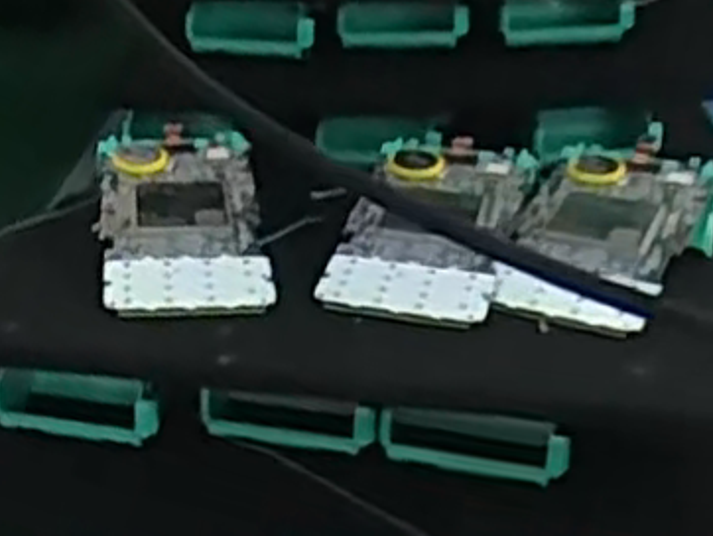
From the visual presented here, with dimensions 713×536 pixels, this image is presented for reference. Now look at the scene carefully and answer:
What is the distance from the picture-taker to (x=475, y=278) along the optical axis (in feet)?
1.678

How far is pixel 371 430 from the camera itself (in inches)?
19.77

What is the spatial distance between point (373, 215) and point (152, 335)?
0.125m

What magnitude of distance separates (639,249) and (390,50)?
0.224 m

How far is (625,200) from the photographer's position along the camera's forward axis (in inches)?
22.42

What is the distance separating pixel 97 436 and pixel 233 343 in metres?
0.085

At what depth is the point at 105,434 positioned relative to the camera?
0.510m

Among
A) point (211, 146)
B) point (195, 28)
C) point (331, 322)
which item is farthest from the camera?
point (195, 28)

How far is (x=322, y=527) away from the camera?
501mm

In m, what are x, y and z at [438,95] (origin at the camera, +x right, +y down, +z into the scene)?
(0.045, -0.096, 0.722)

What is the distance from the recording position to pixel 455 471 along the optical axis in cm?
50.3

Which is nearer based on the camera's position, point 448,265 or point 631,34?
point 448,265

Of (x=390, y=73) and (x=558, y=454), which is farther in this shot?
(x=390, y=73)

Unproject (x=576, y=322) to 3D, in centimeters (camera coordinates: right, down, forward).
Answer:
(8.2, 2.0, 50.2)

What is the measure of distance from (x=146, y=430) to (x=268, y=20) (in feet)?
0.869

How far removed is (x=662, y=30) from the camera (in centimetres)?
70.1

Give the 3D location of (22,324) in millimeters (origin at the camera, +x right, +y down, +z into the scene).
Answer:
(-121, 21, 460)

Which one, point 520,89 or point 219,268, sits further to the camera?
point 520,89

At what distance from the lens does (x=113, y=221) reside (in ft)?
1.758

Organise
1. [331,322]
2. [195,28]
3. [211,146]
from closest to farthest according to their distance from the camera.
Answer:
[331,322] < [211,146] < [195,28]

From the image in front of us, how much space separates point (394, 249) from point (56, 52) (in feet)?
1.825

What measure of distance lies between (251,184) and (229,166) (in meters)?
0.019

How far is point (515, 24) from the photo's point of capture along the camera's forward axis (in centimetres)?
70.2
